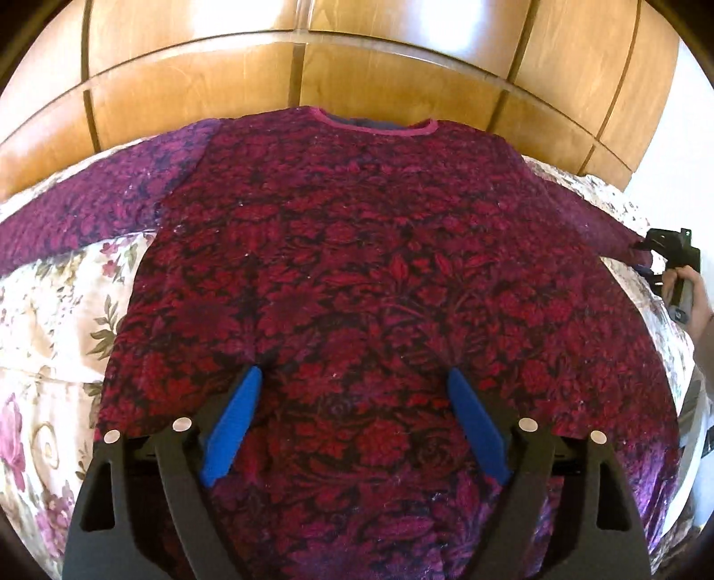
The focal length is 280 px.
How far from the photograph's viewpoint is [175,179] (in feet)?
0.532

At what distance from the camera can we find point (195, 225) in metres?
0.139

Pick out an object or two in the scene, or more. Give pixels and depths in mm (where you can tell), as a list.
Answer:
- wooden wardrobe doors (268, 67)
- sweater (357, 277): 129 mm
- pink-edged neckline (375, 125)

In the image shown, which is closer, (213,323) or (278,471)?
(278,471)

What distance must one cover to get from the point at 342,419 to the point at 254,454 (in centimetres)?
3.4

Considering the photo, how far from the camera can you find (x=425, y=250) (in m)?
0.148

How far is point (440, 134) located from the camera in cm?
26.1

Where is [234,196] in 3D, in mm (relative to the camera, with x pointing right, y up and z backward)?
(-79, 66, -157)

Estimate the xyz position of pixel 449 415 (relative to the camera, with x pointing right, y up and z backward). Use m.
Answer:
(0.036, -0.045, -0.094)

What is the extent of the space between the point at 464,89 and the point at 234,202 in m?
0.471

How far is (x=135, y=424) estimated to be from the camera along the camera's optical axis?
0.070 meters

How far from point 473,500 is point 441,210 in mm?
171

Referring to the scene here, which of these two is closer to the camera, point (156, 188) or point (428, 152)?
point (156, 188)

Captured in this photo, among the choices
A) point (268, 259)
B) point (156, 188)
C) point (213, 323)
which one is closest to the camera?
point (213, 323)

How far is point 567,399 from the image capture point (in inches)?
3.94

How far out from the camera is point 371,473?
7.8cm

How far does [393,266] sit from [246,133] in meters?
0.202

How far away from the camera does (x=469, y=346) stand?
0.373 feet
